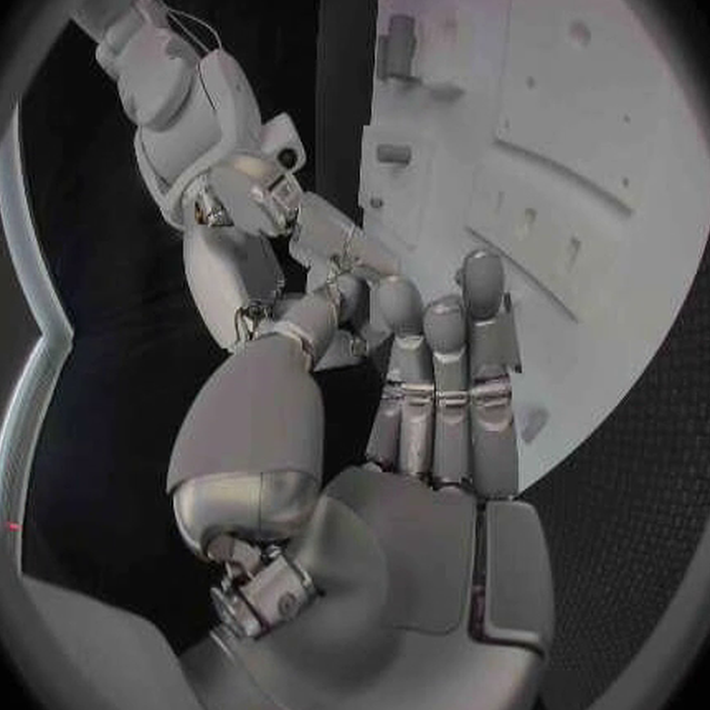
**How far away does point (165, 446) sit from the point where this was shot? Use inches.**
approximately 24.0in

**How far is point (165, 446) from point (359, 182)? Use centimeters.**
approximately 89.2cm

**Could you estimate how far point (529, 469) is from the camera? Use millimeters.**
approximately 164mm

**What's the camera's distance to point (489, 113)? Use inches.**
approximately 4.6in

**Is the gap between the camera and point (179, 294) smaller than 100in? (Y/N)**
Y

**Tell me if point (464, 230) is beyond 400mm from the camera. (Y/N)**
N

